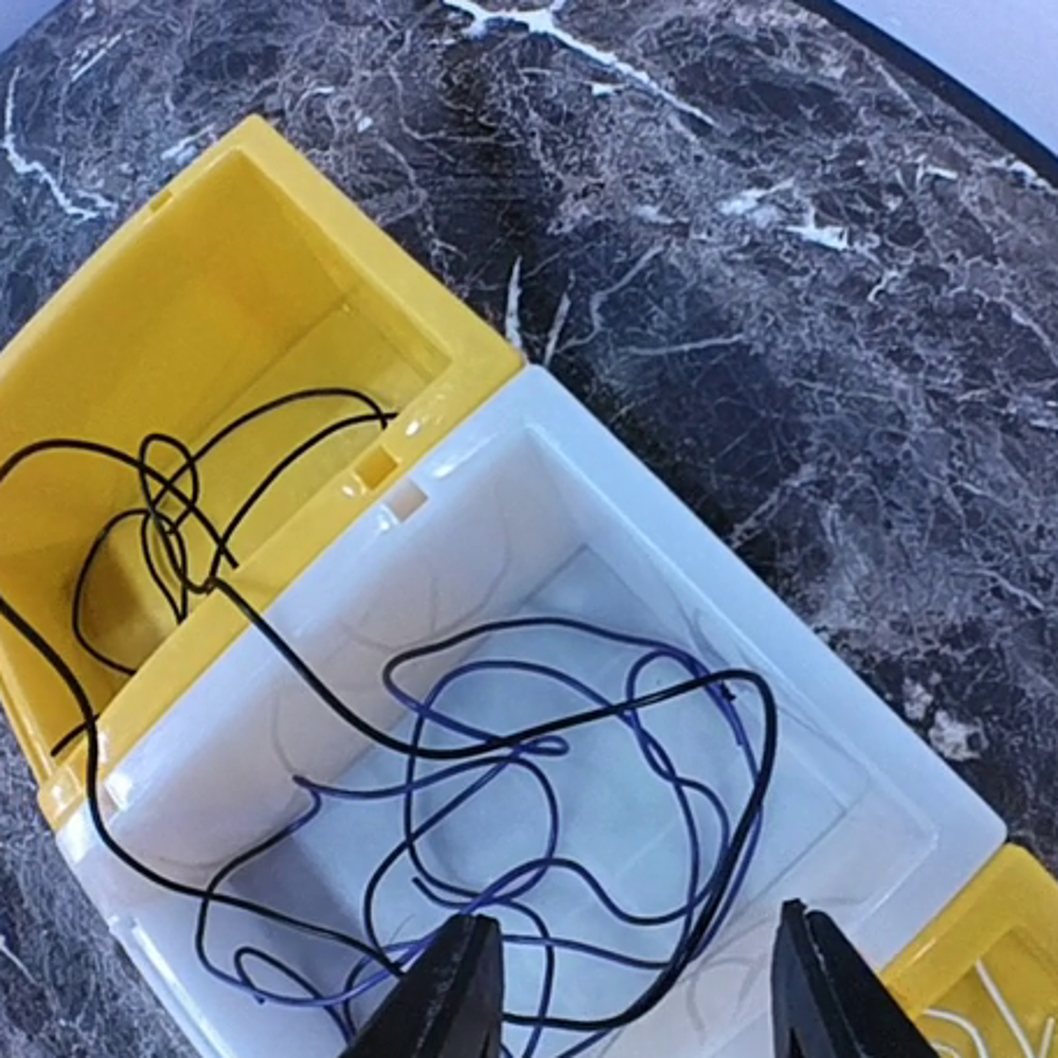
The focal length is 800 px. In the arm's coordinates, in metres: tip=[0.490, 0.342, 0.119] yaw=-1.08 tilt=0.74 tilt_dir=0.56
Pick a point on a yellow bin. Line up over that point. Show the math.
Yellow bin: pixel (247, 291)
Going straight down, the gripper lands at: (665, 867)
Offset right in the image ≈ -0.119 m
Offset up in the image ≈ 0.155 m
Image right, in the arm's axes = (cos(yaw), sin(yaw)) = (cos(-1.08), sin(-1.08)) = (0.471, -0.882)
Image up, in the arm's axes = (-sin(yaw), cos(yaw)) = (0.882, 0.471)
Move = offset right * image right + offset up * image up = -0.119 * (0.471, -0.882) + 0.155 * (0.882, 0.471) = (0.081, 0.178) m
Goal = tip + move = (0.490, 0.342) + (0.081, 0.178) = (0.571, 0.520) m
Length of the move = sqrt(0.081^2 + 0.178^2) = 0.196 m
Lined up before moving (within 0.02 m)? 0.196 >= 0.02, so no
